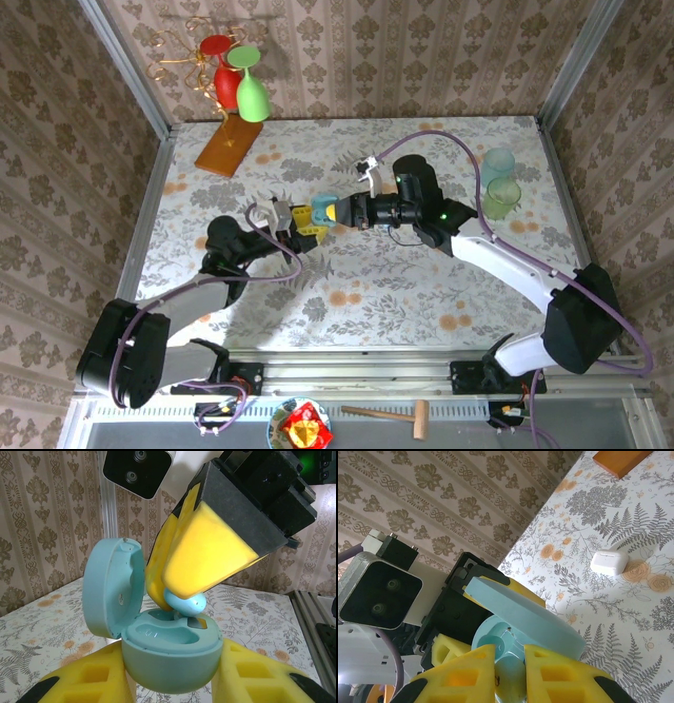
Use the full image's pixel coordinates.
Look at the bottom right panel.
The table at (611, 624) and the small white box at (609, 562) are 10.2 centimeters apart.
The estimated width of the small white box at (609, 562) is 5.5 centimeters.
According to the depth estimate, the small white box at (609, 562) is 34.2 centimeters from the camera.
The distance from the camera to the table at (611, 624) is 31.8 centimeters.
